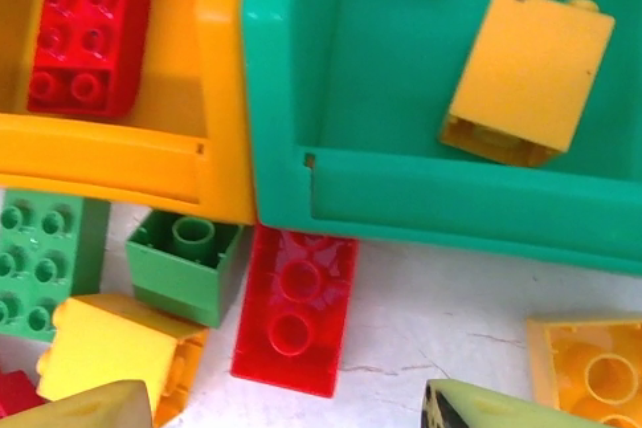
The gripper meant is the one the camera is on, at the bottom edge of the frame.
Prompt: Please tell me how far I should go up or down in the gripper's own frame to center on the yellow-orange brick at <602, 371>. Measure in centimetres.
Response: 3.0 centimeters down

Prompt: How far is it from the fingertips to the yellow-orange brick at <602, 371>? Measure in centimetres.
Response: Approx. 10.1 centimeters

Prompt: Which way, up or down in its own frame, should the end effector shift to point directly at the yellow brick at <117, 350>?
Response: Down

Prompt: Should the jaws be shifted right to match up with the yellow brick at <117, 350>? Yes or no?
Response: No

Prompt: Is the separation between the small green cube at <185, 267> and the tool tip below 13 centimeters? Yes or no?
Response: Yes

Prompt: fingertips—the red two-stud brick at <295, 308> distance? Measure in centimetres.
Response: Approx. 6.5 centimeters

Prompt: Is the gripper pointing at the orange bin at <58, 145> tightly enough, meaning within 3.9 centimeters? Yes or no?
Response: No

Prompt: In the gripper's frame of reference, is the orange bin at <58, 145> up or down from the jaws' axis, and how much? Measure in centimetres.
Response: 2.3 centimeters up

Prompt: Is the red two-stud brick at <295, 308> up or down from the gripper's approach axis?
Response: Down

